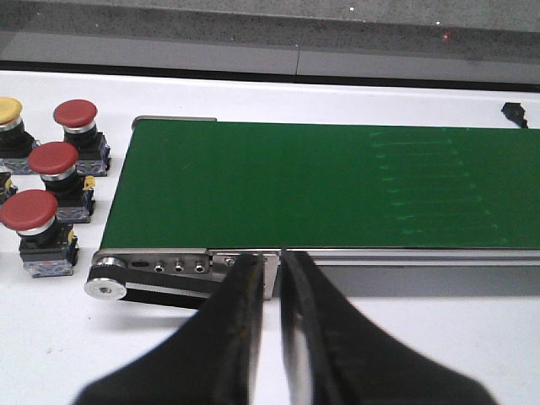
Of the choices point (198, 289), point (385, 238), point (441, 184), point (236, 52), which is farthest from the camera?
point (236, 52)

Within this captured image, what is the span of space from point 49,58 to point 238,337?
1.947ft

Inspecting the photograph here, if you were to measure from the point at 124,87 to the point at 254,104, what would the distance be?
0.17 metres

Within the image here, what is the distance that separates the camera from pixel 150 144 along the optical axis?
37.3 centimetres

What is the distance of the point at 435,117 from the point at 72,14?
47.4 centimetres

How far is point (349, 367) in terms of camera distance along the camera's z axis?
0.205ft

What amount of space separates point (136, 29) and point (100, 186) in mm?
218

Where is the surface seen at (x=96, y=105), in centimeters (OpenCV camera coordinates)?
(-21.5, -9.7, 51.3)

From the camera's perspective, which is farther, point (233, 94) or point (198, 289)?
point (233, 94)

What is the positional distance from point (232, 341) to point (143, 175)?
29.5cm

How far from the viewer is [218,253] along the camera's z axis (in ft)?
0.98

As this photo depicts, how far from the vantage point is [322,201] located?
33.9 centimetres

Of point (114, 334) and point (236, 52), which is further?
point (236, 52)

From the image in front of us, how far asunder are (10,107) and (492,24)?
557mm

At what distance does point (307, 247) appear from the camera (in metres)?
0.31

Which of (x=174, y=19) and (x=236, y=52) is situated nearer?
(x=174, y=19)

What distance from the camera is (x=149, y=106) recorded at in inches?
20.48

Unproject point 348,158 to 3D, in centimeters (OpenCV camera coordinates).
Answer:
(7.1, -2.3, 37.8)

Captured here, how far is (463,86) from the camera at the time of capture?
23.78 inches

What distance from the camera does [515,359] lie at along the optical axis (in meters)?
0.33

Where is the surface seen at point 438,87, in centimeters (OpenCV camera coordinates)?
(24.2, -13.9, 60.1)

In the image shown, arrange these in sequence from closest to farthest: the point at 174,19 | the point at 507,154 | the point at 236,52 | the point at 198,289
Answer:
the point at 198,289 → the point at 507,154 → the point at 174,19 → the point at 236,52

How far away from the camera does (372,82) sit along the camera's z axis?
592mm
